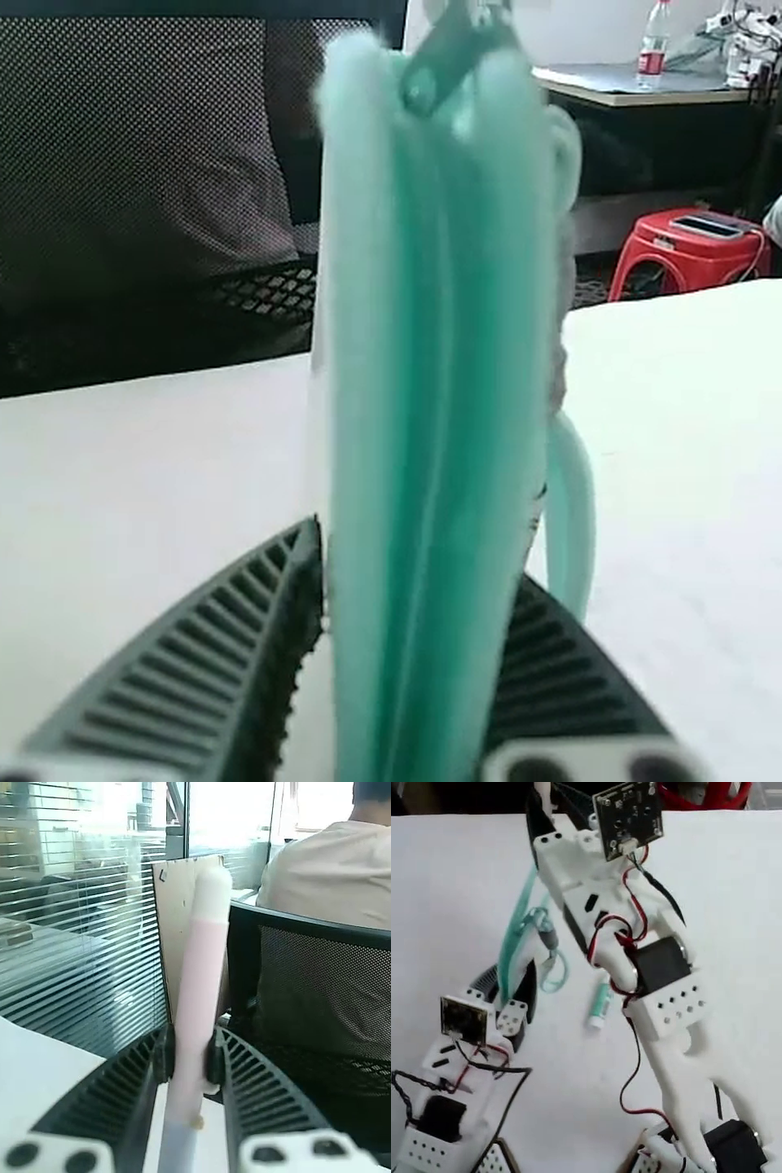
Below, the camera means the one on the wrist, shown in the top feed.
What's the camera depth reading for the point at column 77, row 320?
660 mm.
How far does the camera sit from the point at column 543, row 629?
105 mm.
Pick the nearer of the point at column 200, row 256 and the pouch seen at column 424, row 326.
The pouch seen at column 424, row 326.
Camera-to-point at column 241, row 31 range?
576 mm.
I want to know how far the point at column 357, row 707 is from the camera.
95 mm.
